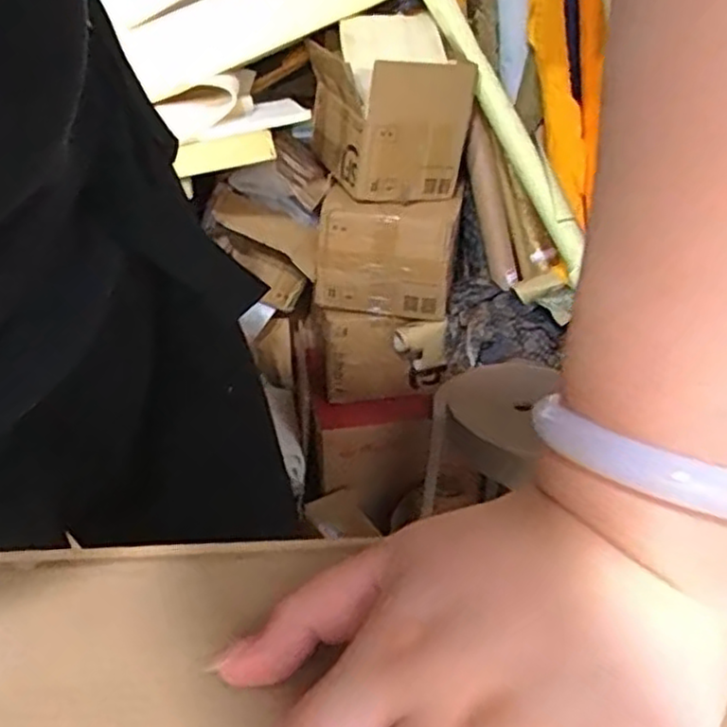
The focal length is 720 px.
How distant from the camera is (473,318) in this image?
1.40 meters

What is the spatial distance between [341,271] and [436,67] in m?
0.41

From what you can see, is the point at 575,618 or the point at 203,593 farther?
the point at 203,593

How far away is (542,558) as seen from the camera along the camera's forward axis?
0.674 feet

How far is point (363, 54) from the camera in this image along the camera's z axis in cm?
118.0

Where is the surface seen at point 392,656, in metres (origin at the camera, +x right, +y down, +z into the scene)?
(0.007, 0.073, 0.187)

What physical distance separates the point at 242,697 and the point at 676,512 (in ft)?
0.44

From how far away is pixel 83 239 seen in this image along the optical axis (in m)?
0.37

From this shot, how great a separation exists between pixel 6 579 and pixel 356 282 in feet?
3.68

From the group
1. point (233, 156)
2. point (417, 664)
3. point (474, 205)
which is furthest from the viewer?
point (474, 205)

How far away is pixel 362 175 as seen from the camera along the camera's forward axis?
128.8 centimetres

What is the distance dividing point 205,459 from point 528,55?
1370mm

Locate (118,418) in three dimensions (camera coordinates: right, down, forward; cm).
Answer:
(-16.0, 3.5, 46.8)

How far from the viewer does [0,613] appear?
9.72 inches

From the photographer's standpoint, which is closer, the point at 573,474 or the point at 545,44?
the point at 573,474

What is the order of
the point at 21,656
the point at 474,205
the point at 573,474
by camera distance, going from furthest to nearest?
the point at 474,205
the point at 21,656
the point at 573,474

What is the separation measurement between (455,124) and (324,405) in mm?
629

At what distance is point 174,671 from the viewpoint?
0.746 feet

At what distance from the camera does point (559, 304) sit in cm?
132.2

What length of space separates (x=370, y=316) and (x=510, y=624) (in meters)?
1.20

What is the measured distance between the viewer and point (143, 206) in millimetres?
400

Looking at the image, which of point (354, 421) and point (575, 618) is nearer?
point (575, 618)

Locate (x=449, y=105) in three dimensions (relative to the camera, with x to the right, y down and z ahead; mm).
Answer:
(157, -474, 1281)
